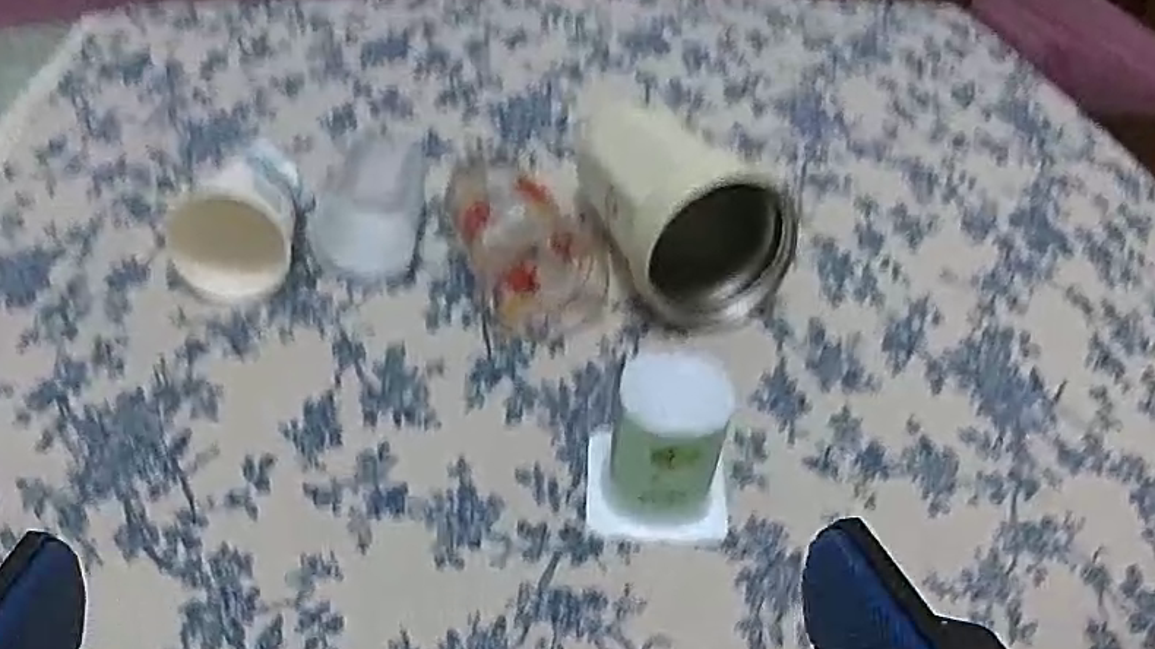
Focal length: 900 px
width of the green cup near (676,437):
45 mm
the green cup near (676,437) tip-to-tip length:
73 mm
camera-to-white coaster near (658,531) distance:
371 mm
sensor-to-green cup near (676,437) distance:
340 mm
